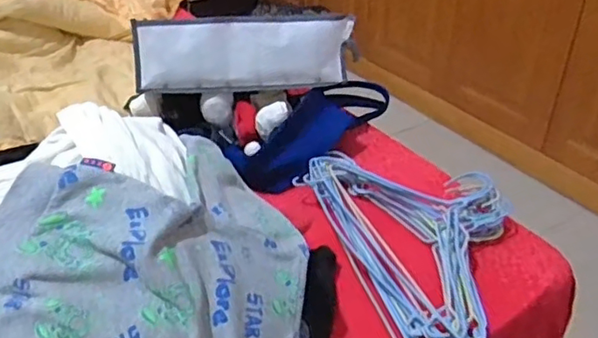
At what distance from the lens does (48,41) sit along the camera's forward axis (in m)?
1.341

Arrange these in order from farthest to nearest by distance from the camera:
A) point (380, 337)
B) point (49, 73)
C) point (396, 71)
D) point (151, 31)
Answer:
point (396, 71), point (49, 73), point (151, 31), point (380, 337)

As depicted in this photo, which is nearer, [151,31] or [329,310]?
[329,310]

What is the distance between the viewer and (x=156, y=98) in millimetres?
1007

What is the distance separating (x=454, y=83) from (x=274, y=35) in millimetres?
1271

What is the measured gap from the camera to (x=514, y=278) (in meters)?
0.772

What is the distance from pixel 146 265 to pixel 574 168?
161.2cm

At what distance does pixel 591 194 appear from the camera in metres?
1.800

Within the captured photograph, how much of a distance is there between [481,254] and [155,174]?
47.9 cm

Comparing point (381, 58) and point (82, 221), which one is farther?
point (381, 58)

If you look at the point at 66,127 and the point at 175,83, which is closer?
the point at 66,127

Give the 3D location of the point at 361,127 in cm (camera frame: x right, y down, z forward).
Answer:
(11.7, -7.8, 108.5)

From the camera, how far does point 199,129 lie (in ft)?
3.265

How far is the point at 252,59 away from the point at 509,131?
1.257 metres

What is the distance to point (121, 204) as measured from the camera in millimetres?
551

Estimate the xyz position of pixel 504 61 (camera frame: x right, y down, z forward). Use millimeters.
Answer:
(643, -335, 1822)

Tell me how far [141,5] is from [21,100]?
591mm

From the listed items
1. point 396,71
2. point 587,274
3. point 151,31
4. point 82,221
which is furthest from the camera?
point 396,71

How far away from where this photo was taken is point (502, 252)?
822 mm

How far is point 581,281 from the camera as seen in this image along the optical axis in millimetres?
1730

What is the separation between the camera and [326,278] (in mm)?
746

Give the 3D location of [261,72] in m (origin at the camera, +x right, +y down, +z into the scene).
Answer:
(-0.062, -0.161, 0.956)

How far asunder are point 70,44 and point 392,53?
127.2 cm
